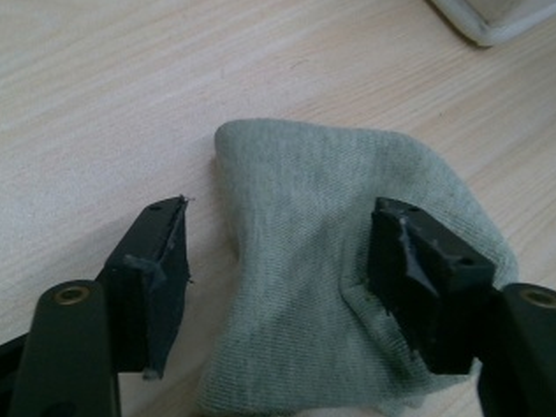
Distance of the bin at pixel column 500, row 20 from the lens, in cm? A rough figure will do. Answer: 17 cm
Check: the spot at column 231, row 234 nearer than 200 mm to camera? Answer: Yes
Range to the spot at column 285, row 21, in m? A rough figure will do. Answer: 0.16 m
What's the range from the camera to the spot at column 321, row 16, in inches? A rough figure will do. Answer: 6 in
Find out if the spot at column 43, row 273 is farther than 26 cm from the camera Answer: No
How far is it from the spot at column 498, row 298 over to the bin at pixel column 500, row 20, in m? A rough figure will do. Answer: 0.14 m
